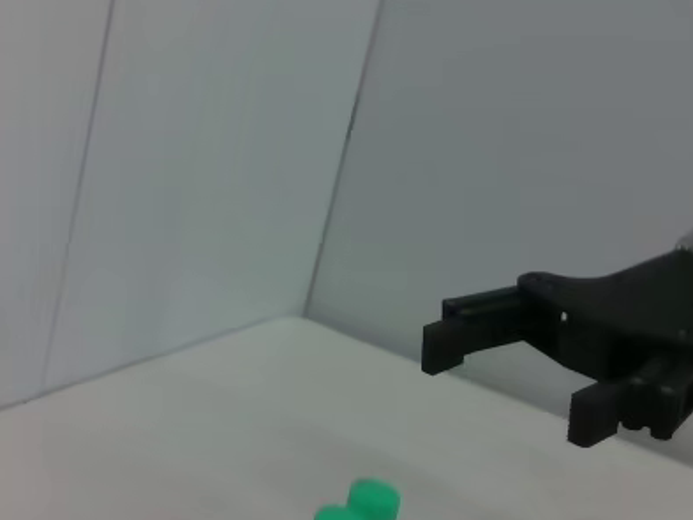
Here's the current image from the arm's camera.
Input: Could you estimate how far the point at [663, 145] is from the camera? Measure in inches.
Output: about 36.8 inches
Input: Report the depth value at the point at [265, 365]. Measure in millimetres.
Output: about 896 millimetres
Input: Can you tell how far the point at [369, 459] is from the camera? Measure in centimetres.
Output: about 76.7 centimetres
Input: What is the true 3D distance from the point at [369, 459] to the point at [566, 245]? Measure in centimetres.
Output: about 31.5 centimetres
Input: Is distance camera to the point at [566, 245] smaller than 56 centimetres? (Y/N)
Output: N
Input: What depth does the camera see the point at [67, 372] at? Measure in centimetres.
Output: about 74.1 centimetres
